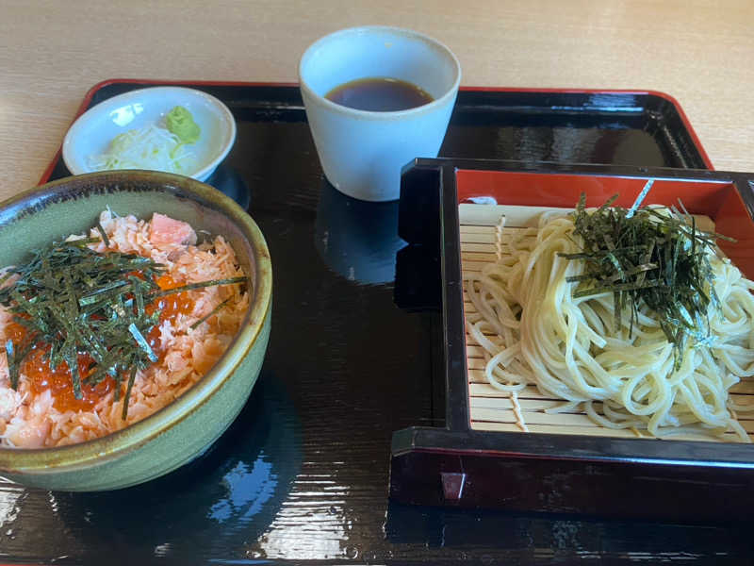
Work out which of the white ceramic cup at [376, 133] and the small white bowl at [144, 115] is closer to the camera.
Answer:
The white ceramic cup
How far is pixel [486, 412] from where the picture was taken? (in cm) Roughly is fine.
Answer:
32 centimetres
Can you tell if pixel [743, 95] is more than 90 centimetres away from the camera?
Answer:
No
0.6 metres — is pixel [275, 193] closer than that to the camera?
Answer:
Yes
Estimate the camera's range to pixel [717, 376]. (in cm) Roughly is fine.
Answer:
32 centimetres
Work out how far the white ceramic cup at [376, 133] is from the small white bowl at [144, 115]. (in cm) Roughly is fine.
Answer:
14 centimetres
